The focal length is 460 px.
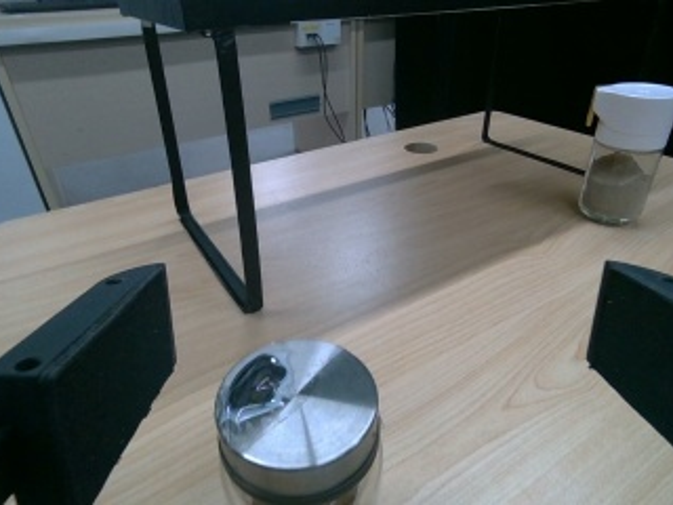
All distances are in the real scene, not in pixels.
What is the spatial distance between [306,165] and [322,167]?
0.030m

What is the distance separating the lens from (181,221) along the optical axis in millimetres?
583

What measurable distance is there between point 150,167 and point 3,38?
1027 mm

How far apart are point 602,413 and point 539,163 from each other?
0.503m

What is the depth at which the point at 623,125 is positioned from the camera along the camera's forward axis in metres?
0.500

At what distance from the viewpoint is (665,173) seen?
673 mm

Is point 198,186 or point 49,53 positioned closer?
point 198,186

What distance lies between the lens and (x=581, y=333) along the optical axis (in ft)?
1.266

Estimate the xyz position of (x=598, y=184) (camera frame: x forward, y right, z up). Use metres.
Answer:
(0.534, 0.305, 0.080)

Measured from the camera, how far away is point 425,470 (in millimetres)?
275

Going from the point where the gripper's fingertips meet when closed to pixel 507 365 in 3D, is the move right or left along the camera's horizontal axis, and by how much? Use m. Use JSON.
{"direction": "right", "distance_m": 0.125}

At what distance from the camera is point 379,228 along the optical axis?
56.2 cm

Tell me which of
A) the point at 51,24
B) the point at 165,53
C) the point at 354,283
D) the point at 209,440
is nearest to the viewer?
the point at 209,440

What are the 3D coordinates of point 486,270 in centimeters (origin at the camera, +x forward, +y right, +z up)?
(47.5, 15.6, -1.9)

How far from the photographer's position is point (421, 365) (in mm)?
359

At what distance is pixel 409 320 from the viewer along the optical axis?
408mm

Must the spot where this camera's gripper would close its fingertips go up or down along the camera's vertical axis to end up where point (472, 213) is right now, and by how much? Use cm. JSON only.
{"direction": "up", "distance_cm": 5.7}

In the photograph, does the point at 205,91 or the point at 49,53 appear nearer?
the point at 49,53

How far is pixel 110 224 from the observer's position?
0.591 metres

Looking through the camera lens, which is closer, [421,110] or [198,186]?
[198,186]

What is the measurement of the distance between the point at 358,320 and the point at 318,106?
174.2cm

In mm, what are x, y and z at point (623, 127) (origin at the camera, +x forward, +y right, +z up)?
(501, 314, 137)

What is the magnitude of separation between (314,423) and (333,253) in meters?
0.335

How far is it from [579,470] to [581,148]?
2.120 ft

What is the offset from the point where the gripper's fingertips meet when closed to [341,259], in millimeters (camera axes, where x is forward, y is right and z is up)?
(388, -2, -1)

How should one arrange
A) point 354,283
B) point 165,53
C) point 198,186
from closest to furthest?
point 354,283 < point 198,186 < point 165,53

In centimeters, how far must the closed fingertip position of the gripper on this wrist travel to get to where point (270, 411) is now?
10.4
